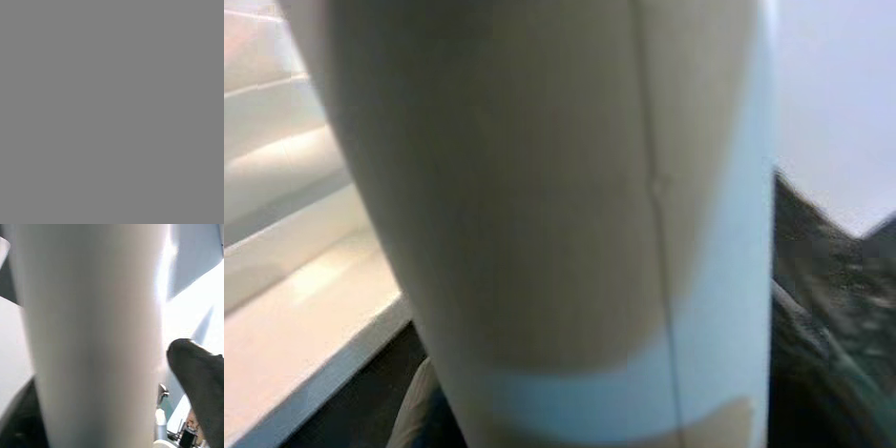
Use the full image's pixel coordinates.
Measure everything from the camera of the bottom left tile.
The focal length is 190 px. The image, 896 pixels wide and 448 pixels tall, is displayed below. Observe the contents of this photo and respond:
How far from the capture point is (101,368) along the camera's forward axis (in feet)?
0.201

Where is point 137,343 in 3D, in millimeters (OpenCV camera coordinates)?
(9, 3, 64)

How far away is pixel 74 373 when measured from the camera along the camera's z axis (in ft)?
0.201

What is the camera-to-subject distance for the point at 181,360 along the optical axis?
0.088 meters

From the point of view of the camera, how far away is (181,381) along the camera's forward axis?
0.088m

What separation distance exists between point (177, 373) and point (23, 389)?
6.8cm

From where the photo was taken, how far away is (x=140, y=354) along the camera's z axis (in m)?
0.066

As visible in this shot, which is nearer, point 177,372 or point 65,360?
point 65,360

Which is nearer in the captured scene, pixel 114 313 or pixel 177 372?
pixel 114 313

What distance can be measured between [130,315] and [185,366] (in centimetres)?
4.1

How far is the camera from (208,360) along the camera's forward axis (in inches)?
2.91

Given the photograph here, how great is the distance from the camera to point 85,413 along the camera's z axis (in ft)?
0.214

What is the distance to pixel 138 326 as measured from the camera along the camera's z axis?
0.062 m

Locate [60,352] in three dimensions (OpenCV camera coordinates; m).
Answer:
(-0.016, 0.005, 0.060)

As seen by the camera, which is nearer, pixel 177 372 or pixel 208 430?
pixel 208 430

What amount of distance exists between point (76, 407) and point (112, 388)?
1.4cm

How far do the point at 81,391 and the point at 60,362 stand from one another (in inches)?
0.48
